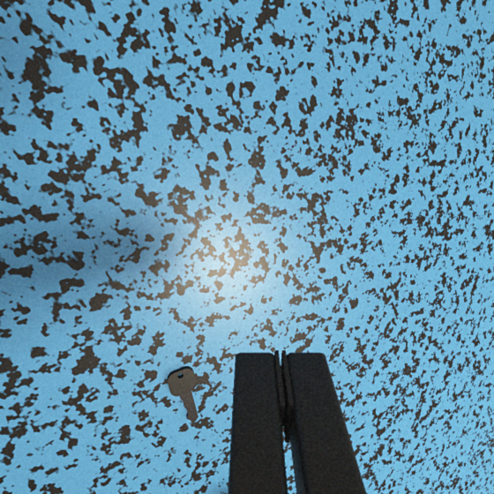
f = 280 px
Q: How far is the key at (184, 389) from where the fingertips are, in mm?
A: About 129 millimeters
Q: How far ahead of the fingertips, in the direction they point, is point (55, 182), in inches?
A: About 3.3 inches
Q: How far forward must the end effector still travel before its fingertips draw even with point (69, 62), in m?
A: About 0.107 meters
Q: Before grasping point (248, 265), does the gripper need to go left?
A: Yes
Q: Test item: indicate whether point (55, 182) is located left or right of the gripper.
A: Left
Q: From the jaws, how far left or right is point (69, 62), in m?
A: 0.105 meters left
